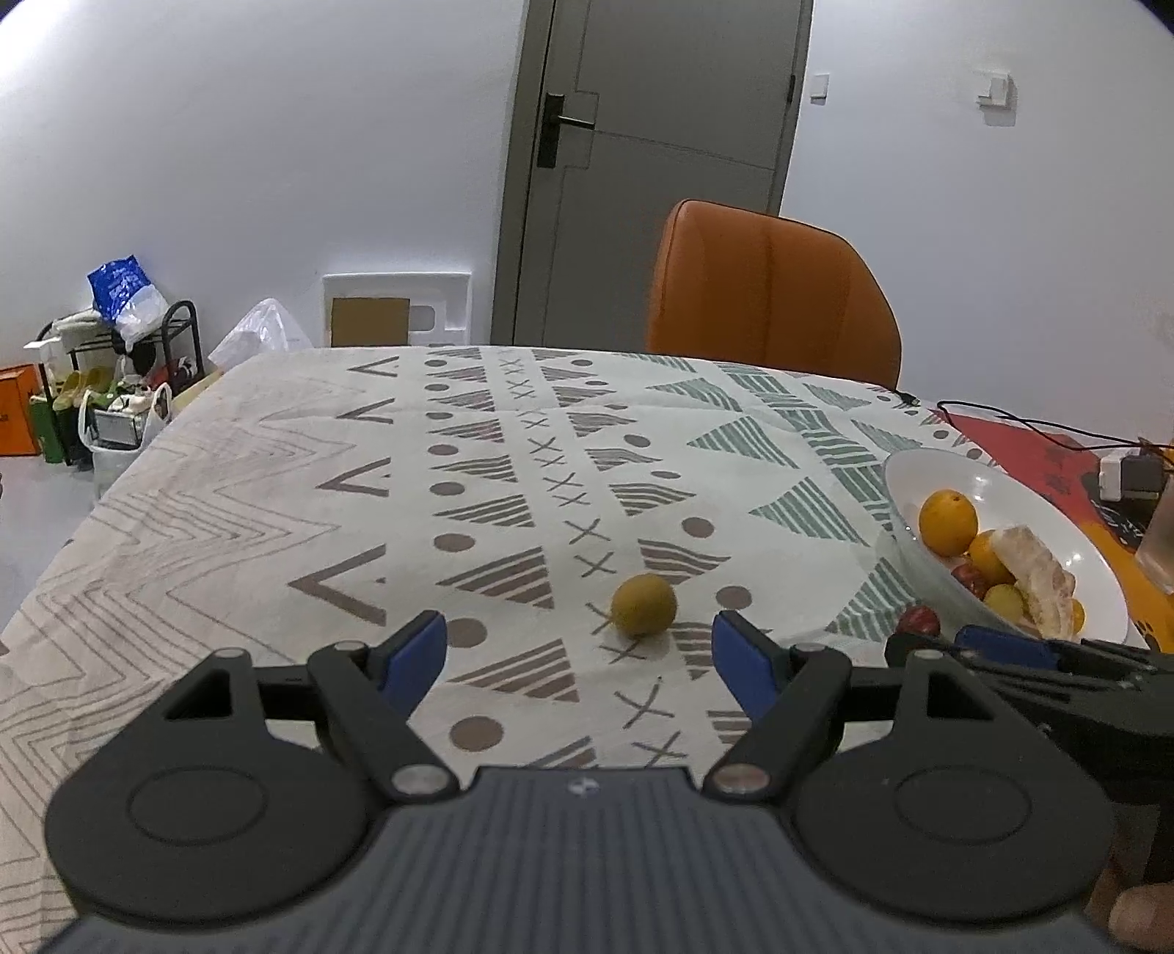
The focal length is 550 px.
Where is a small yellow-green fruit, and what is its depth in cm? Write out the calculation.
Position in the image: (645, 604)
Endpoints: (608, 618), (675, 596)
Span in pixels = sqrt((675 - 608)^2 + (618 - 596)^2) = 71 px
Physical span ≈ 2.9 cm
Distance from the camera = focal length * physical span / span in pixels = 550 * 2.9 / 71 = 22.5 cm
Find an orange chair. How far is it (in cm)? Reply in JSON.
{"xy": [771, 293], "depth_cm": 79.0}
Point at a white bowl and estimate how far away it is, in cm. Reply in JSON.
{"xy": [925, 469], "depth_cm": 33.3}
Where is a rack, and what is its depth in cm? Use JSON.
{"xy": [125, 368], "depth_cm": 126.5}
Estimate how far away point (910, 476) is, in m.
0.322
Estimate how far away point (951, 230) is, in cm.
91.5
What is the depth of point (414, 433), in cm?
33.9
